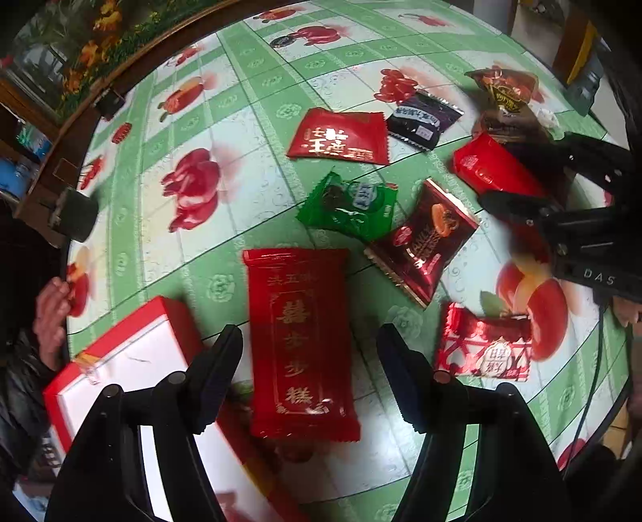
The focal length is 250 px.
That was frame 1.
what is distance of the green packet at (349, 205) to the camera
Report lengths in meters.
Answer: 0.138 m
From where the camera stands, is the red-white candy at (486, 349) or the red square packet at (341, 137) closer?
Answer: the red-white candy
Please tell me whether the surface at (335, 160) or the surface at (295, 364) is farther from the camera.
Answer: the surface at (335, 160)
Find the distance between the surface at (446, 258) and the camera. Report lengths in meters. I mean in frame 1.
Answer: 0.121 m
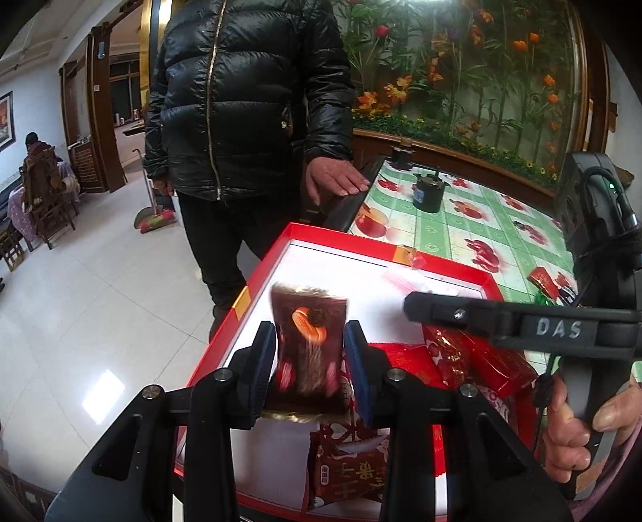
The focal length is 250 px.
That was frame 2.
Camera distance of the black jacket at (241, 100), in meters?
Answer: 0.421 m
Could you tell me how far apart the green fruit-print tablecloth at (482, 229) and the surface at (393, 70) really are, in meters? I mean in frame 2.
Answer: 1.156 m
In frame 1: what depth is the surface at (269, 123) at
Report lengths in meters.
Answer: 0.191 m
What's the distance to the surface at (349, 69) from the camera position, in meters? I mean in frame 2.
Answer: 0.476 m
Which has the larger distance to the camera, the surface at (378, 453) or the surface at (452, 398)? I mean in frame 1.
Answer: the surface at (378, 453)
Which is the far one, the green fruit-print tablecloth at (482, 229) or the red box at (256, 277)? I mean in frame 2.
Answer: the green fruit-print tablecloth
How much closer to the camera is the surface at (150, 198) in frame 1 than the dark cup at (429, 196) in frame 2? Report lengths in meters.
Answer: 0.207 m
